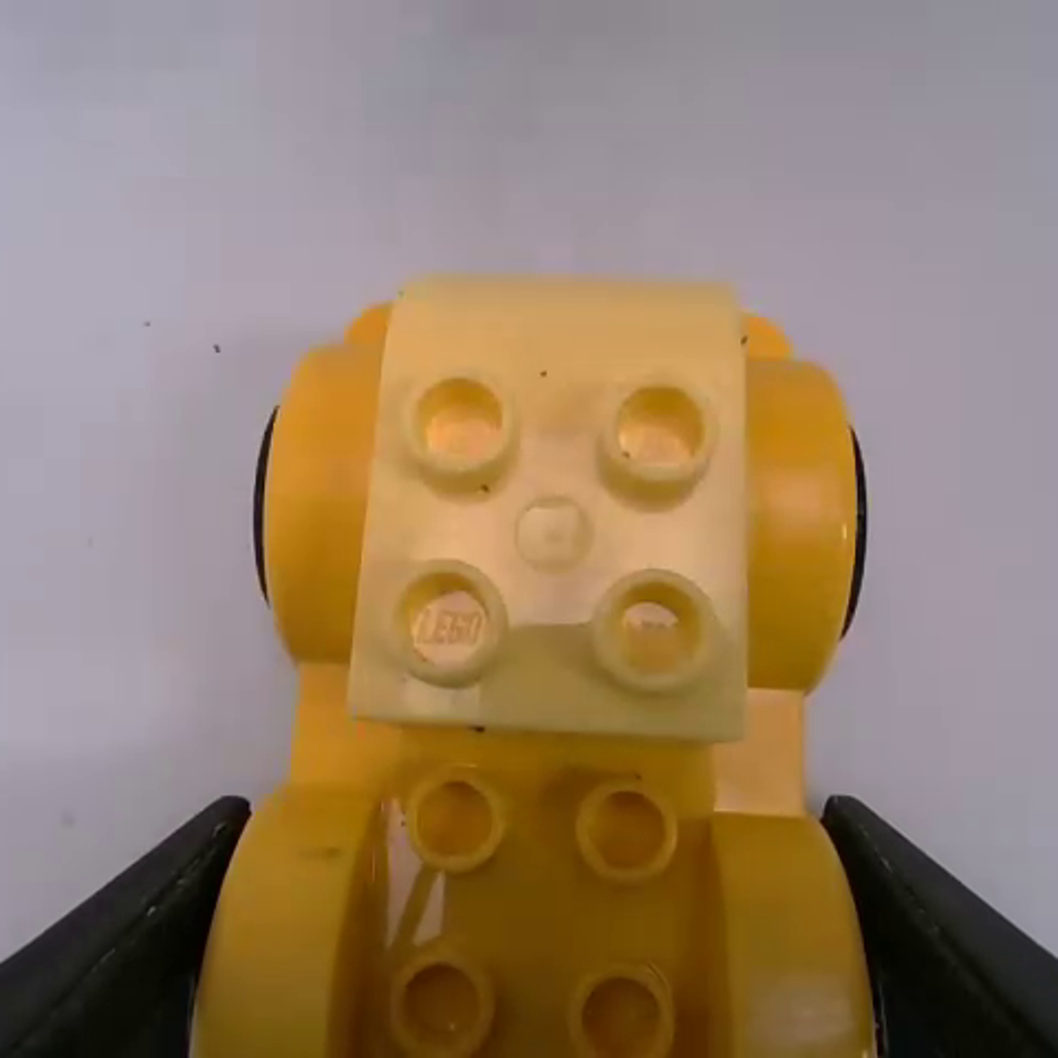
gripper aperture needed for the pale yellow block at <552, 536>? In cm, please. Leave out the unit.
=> 3.1
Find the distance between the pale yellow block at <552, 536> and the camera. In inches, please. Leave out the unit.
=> 2.8
